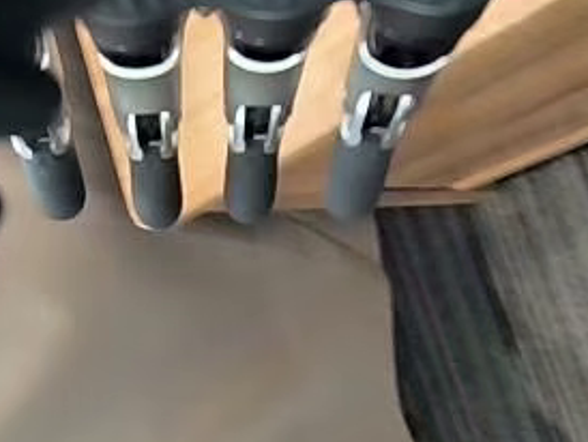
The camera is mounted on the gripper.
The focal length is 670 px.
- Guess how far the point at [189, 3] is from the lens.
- 0.09m
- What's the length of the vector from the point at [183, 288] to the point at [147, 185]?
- 0.24m
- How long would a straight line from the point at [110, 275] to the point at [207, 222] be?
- 0.09m
